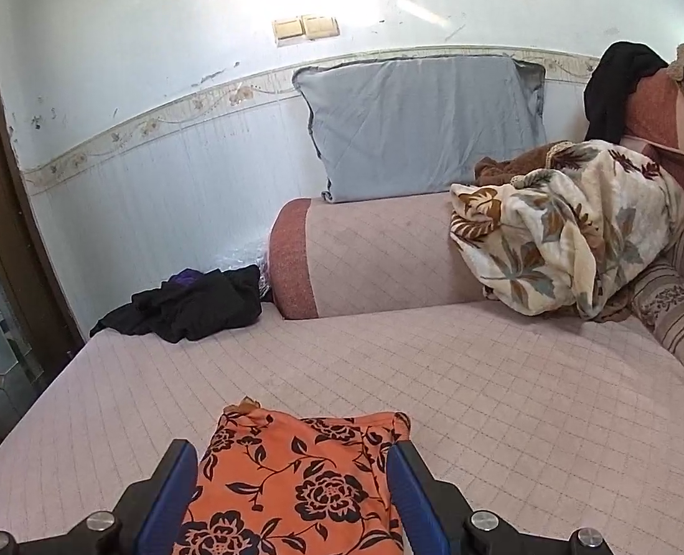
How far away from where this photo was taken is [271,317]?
0.833m

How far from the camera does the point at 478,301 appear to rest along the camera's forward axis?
0.799 m

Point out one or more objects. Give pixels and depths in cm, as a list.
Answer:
- cloth [294, 508]: 30.7 cm

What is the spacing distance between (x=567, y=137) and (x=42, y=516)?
1.465m

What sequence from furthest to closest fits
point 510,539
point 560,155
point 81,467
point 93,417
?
point 560,155
point 93,417
point 81,467
point 510,539

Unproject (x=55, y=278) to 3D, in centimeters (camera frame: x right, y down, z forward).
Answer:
(-98.9, -3.9, 106.7)

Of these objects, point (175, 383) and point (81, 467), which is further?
point (175, 383)

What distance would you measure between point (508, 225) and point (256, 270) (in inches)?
21.70

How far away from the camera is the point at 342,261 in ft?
2.671

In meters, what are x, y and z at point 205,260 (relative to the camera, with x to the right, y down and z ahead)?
(-0.423, -0.060, 1.145)

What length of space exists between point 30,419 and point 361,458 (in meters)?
0.687

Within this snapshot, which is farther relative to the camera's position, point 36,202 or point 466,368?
point 36,202

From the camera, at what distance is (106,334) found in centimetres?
84.1

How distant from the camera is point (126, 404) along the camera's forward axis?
571 mm

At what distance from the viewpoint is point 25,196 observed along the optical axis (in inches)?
37.26

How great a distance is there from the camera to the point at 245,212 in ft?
3.559

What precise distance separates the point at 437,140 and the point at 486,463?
0.730 metres

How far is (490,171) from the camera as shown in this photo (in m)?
0.790
